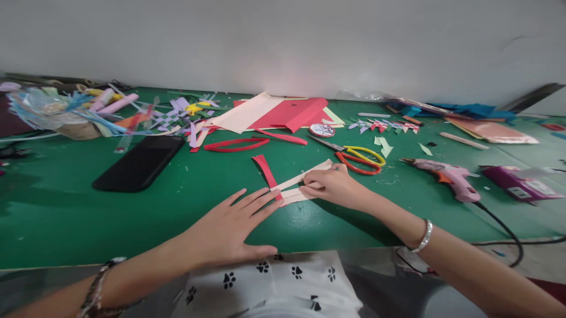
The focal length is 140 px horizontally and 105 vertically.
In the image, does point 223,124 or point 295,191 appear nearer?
point 295,191

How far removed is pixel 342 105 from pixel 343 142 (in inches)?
11.04

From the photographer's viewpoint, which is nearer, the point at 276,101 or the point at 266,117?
the point at 266,117

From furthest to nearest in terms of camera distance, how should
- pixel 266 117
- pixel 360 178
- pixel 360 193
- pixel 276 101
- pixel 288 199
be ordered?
pixel 276 101, pixel 266 117, pixel 360 178, pixel 288 199, pixel 360 193

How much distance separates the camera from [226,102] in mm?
467

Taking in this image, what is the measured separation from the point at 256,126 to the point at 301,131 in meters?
0.125

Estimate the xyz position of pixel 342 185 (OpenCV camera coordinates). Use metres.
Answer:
(0.094, 0.053, 0.207)

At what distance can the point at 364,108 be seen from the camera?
533 millimetres

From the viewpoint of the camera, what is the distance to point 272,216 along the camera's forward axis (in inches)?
9.61

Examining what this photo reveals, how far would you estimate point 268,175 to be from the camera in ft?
0.875

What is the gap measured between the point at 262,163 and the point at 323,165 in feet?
0.410

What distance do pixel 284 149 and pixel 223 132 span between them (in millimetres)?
164

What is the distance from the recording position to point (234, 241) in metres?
0.174

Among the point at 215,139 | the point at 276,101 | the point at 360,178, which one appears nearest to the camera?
the point at 360,178

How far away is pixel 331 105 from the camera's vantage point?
1.732 feet

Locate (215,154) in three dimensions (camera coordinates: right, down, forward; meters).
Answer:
(-0.135, -0.010, 0.302)

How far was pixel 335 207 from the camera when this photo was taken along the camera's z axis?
0.781 feet

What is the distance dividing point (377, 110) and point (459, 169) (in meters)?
0.357

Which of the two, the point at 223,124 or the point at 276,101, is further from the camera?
the point at 276,101

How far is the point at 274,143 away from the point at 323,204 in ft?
0.663

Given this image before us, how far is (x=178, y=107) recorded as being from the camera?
385mm

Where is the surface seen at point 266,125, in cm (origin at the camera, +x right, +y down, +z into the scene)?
(-3.3, -12.1, 38.8)

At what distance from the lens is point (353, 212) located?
0.754 ft
